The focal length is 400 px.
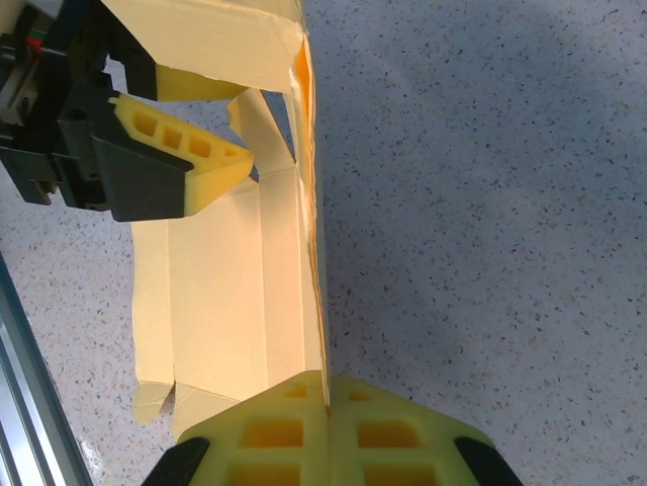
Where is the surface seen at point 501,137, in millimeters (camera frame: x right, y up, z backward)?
(126, 78, -279)

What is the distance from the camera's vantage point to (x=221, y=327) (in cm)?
24.8

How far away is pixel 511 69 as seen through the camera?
0.941 feet

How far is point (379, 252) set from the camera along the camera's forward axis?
0.940 ft

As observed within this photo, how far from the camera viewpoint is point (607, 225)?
25.0cm

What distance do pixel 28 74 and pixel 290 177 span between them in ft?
0.379

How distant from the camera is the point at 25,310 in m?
0.364

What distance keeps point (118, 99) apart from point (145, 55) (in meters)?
0.063

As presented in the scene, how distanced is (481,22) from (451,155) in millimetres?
110

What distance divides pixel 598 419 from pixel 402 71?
272mm

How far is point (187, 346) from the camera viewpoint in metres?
0.271

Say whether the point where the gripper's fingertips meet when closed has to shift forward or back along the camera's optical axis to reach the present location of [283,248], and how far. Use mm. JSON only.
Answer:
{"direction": "forward", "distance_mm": 120}

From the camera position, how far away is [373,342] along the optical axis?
0.275m

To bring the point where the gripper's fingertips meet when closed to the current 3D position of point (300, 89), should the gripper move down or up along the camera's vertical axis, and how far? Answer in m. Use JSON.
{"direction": "up", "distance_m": 0.065}

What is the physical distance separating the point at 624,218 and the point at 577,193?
3.0 cm

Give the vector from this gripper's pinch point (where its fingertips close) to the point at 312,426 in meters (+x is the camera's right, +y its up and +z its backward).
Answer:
(-0.003, 0.004, 0.025)

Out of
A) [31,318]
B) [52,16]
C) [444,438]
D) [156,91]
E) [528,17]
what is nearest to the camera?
[444,438]

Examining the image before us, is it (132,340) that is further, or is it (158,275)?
(132,340)

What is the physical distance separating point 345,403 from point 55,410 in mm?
367

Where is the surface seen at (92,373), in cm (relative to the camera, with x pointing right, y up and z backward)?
(-19.6, -10.6, -33.1)

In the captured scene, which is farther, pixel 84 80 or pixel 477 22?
pixel 477 22

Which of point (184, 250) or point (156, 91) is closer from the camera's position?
point (156, 91)

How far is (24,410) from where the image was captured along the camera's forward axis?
0.343 metres

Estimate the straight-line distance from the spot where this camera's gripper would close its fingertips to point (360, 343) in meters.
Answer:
0.188

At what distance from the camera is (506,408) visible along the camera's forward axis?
0.245m

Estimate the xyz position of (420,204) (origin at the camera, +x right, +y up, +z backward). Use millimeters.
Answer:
(68, 31, -285)

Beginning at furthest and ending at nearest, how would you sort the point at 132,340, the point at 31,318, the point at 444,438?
the point at 31,318
the point at 132,340
the point at 444,438
